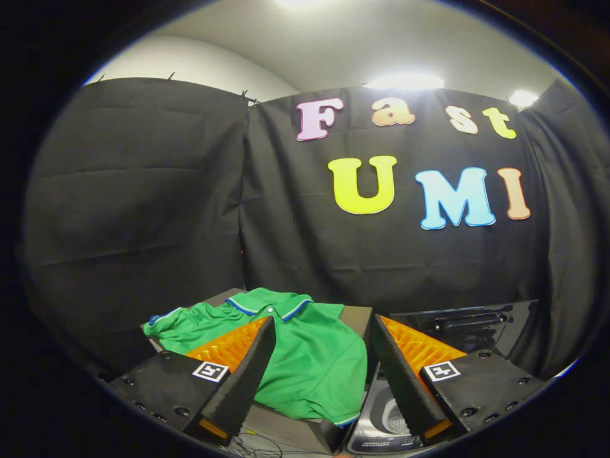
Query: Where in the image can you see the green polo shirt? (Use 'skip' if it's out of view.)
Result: (304, 356)
